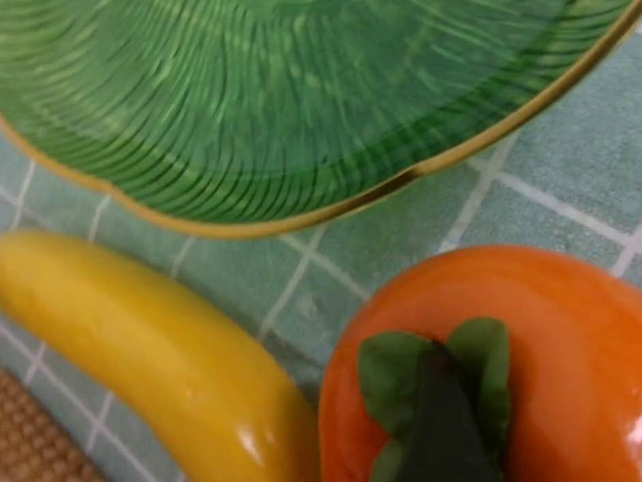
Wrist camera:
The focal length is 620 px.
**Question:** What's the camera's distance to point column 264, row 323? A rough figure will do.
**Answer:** Roughly 19 cm.

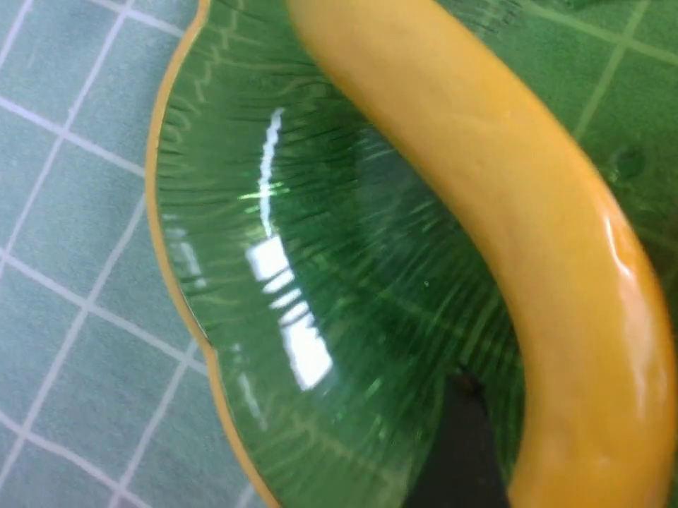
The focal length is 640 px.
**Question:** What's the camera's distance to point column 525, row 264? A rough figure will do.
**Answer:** Roughly 13 cm.

